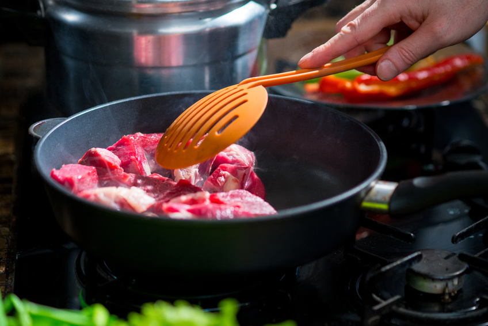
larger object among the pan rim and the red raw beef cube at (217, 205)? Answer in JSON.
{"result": "pan rim"}
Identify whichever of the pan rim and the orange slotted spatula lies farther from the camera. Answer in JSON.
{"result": "orange slotted spatula"}
